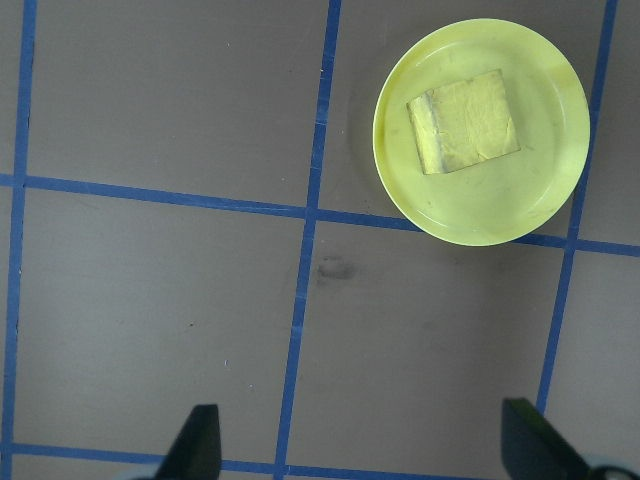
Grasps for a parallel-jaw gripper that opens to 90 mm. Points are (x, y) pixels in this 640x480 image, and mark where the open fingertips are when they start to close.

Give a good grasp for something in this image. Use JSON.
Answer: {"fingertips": [[449, 182], [469, 68]]}

